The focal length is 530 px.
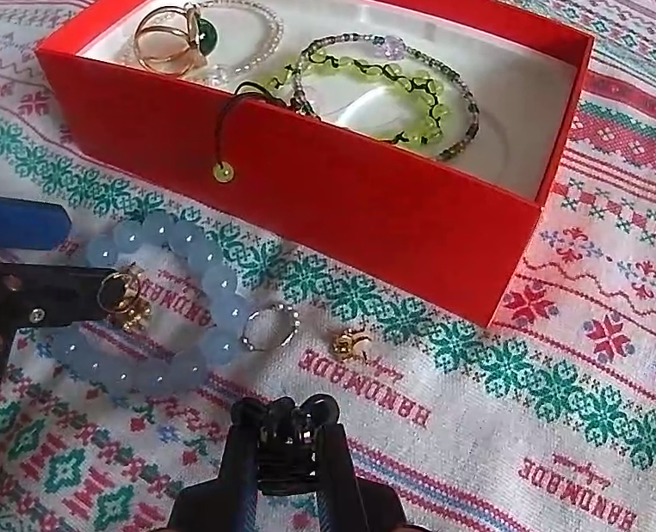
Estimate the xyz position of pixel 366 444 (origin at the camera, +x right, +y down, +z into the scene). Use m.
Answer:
(0.011, 0.048, 0.138)

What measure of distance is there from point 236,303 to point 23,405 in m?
0.08

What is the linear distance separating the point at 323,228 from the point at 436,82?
0.06 meters

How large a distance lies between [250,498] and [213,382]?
0.07 m

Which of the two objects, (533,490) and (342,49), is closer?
(533,490)

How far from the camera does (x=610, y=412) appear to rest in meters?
0.14

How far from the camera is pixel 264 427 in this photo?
0.12 metres

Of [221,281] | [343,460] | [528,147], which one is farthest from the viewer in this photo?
[221,281]

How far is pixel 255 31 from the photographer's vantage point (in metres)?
0.19

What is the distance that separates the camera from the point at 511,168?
0.15 metres

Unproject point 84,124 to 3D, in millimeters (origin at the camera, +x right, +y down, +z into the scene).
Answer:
(-93, -57, 186)

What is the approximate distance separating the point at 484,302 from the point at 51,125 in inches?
7.76

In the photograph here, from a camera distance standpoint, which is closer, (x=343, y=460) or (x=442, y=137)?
(x=343, y=460)

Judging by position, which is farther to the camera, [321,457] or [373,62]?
[373,62]

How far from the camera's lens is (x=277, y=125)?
13.5 centimetres

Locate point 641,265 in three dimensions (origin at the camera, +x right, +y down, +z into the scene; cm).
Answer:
(11.3, -0.2, 16.7)

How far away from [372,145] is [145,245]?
95 mm

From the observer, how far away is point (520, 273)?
6.67 inches

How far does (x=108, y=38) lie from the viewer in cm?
18.6

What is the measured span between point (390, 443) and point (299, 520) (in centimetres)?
3.2

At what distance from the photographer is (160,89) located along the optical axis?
146mm

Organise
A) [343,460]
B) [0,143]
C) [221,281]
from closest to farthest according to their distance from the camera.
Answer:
1. [343,460]
2. [221,281]
3. [0,143]

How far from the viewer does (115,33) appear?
18.8 centimetres
